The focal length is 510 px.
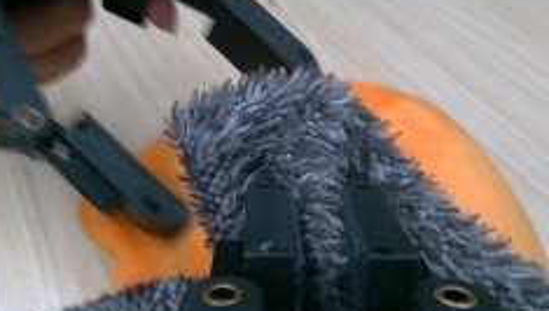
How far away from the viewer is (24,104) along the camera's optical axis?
0.398 ft

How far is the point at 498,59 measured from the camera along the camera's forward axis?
34.5 centimetres

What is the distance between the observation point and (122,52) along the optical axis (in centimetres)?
34.1

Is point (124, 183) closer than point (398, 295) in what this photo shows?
No

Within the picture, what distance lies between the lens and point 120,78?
1.058ft

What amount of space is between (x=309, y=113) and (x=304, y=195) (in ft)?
0.089

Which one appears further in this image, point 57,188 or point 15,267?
point 57,188

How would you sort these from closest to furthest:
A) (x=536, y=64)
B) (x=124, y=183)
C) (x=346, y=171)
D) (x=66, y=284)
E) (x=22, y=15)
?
(x=346, y=171)
(x=124, y=183)
(x=22, y=15)
(x=66, y=284)
(x=536, y=64)

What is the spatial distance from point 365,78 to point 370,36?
0.049 m

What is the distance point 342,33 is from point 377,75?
0.051m

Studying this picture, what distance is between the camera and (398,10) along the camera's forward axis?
385mm

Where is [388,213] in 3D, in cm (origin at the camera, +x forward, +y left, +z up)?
(8.5, -1.9, -1.0)

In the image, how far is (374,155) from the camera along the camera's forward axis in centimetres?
11.9

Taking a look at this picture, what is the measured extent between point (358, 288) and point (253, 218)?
2.0 centimetres

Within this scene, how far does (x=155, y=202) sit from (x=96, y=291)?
11.3cm

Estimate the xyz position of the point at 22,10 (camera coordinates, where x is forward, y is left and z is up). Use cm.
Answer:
(17.5, 8.8, 5.0)

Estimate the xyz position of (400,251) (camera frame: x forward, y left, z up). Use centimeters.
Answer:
(7.3, -1.8, -1.4)

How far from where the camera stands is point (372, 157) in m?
0.118

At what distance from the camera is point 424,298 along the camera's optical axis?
0.067m

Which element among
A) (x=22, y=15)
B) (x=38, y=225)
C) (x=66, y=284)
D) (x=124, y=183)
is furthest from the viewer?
(x=38, y=225)

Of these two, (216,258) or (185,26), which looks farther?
(185,26)

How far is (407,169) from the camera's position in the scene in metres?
0.122

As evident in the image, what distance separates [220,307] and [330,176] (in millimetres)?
42
